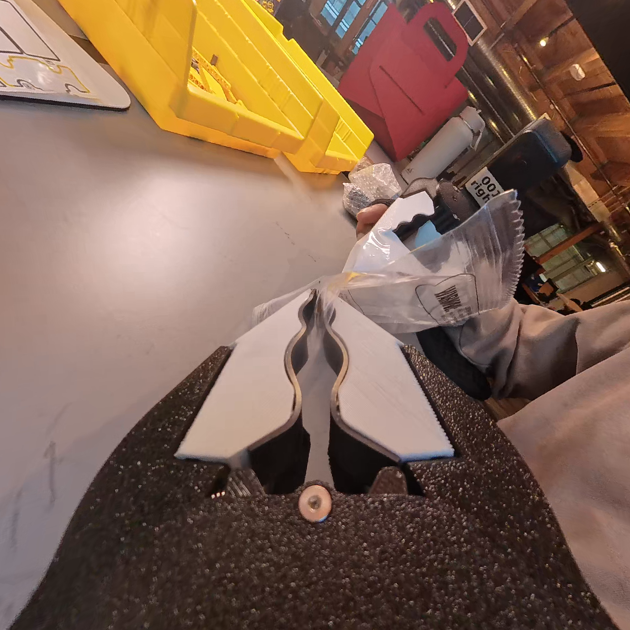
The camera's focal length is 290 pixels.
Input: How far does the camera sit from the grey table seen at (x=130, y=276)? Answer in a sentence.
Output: The grey table seen at (x=130, y=276) sits about 6.8 in away.
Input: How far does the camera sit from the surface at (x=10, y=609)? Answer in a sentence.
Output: The surface at (x=10, y=609) sits about 3.4 in away.
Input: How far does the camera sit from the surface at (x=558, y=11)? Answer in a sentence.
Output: The surface at (x=558, y=11) sits about 157.3 in away.
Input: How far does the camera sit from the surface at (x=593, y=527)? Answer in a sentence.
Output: The surface at (x=593, y=527) sits about 8.6 in away.
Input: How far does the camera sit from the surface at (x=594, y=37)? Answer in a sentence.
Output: The surface at (x=594, y=37) sits about 100.0 in away.
